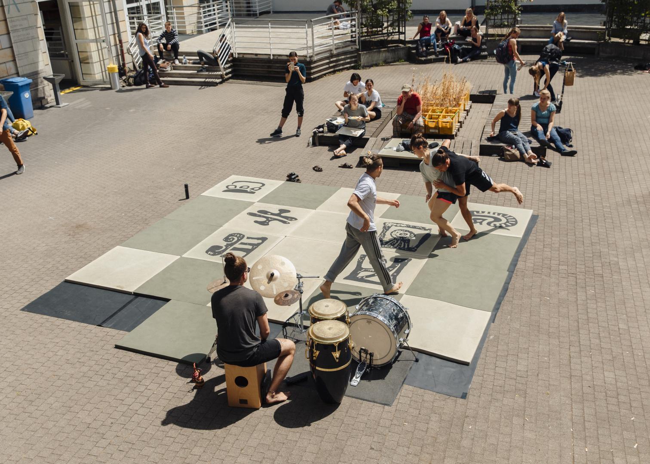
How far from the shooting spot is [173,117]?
17641 mm

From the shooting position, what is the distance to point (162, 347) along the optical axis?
7.62 meters

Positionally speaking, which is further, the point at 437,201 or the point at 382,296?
the point at 437,201

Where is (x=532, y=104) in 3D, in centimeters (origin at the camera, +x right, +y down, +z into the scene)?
(540, -332, 1670)

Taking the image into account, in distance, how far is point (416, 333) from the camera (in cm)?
765

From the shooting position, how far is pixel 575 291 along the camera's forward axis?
28.0 feet

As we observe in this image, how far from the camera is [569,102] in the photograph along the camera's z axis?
17.8 meters

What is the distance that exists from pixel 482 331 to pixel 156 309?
421 centimetres

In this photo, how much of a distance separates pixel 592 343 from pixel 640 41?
20.4 metres

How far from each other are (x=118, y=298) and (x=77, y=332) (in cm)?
86

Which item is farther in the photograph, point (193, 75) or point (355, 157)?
point (193, 75)

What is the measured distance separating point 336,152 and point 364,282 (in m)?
5.83

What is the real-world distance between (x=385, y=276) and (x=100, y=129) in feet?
37.4

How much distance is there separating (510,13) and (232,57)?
11057 millimetres

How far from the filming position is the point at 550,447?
597 centimetres

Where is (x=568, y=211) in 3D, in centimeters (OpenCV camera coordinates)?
(419, -36, 1105)

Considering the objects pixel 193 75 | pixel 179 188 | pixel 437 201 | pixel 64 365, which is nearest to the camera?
pixel 64 365

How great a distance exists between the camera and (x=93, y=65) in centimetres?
2152

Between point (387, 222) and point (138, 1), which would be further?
point (138, 1)

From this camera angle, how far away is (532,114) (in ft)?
46.0

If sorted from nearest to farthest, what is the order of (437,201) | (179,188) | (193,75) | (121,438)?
(121,438) < (437,201) < (179,188) < (193,75)

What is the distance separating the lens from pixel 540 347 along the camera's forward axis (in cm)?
743

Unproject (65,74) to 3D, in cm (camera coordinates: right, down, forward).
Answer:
(-893, -542, 2206)
